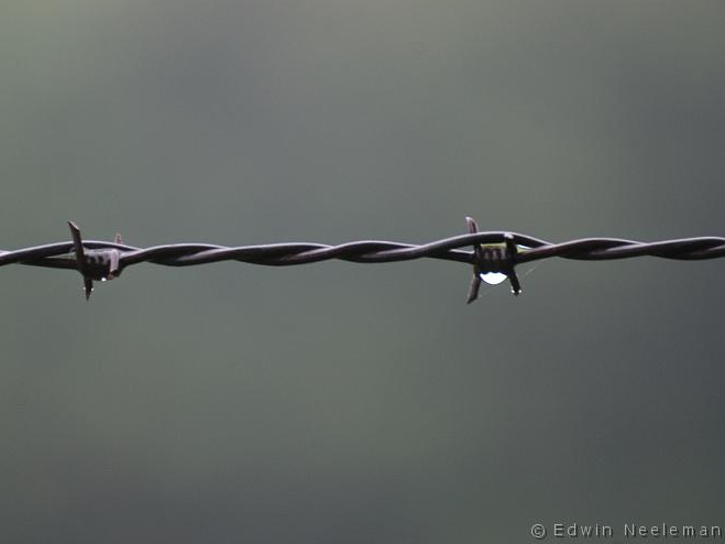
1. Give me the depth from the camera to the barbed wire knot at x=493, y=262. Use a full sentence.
The scene depth at the barbed wire knot at x=493, y=262 is 33.0 centimetres.
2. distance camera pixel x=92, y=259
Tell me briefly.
Pixel x=92, y=259 lies at roughly 33.5 centimetres from the camera.
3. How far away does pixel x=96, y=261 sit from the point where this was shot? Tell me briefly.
Pixel x=96, y=261 appears at a camera distance of 33.5 centimetres.
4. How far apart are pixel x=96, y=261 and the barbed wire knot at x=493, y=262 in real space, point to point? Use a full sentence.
The 3D distance between pixel x=96, y=261 and the barbed wire knot at x=493, y=262 comes to 11.9 centimetres.
